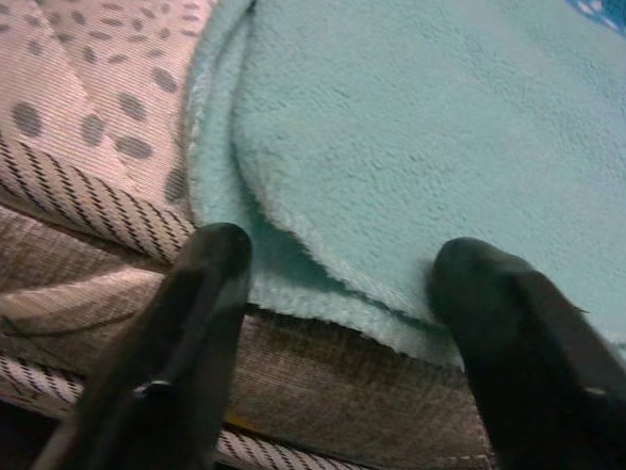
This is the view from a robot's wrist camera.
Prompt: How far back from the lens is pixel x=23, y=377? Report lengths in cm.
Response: Estimated at 12.2 centimeters.

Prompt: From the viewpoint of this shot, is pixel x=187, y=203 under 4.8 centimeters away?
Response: nope

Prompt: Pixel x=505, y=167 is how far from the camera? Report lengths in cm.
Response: 13.4 centimeters.

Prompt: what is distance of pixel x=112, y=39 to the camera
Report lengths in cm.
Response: Estimated at 11.0 centimeters.

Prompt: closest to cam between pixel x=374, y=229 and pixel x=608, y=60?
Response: The nearer one is pixel x=374, y=229.

